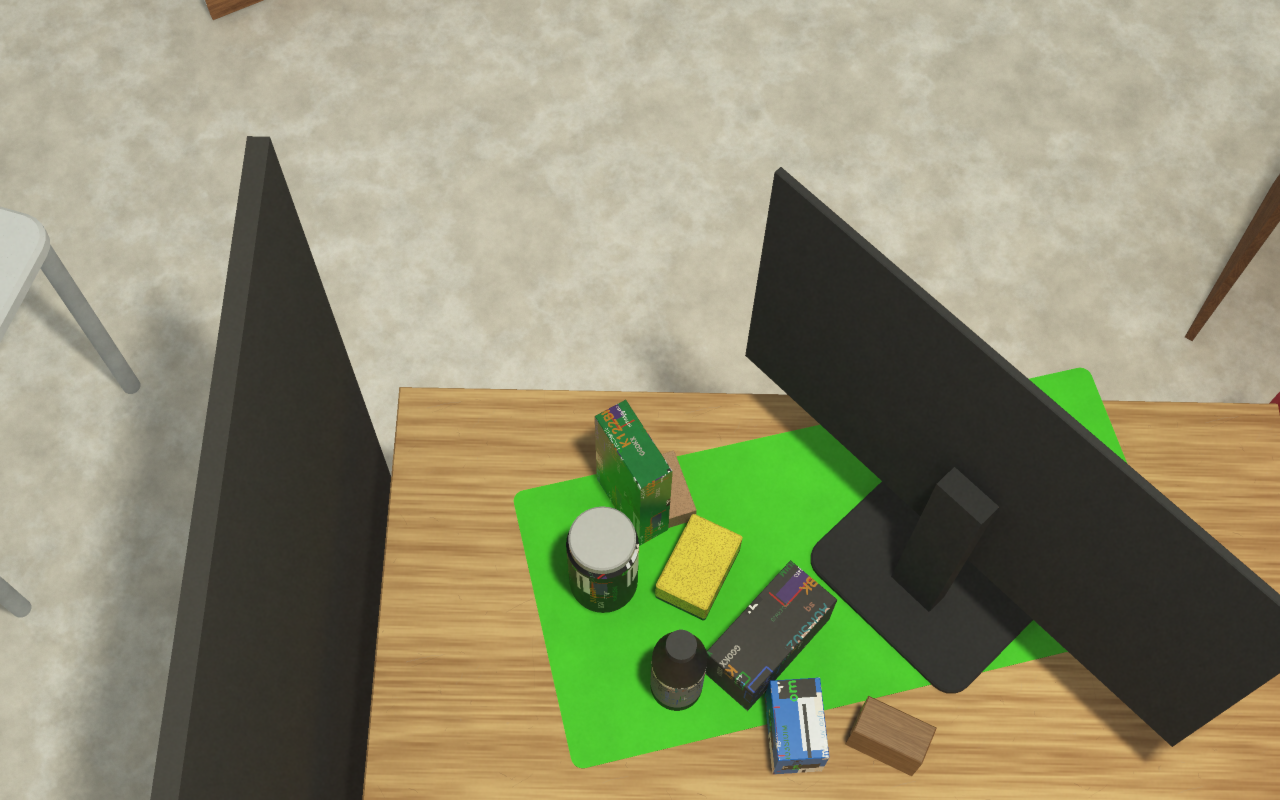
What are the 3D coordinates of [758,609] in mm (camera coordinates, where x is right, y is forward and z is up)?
(122, 1609, -216)

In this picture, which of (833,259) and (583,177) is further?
(583,177)

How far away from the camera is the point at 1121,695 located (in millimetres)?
1508

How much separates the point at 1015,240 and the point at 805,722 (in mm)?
1261

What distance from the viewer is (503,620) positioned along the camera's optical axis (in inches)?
66.07

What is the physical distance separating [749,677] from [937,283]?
1.14 metres

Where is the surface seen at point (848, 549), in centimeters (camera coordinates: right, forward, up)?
(22.7, 170.4, -16.3)

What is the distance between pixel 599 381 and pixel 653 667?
3.165 ft

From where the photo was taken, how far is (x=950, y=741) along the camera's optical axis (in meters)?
1.63

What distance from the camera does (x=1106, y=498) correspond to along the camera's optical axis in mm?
1280

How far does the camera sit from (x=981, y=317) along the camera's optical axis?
2523 millimetres

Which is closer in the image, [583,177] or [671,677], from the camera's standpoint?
[671,677]

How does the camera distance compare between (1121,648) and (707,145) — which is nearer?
(1121,648)

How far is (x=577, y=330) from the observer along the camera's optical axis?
2506 mm

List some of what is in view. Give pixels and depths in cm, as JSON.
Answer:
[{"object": "jar", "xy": [603, 559], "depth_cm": 155.9}]

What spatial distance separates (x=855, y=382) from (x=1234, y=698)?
43.8 cm

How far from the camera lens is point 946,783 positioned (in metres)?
1.61

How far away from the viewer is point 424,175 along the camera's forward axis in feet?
8.62
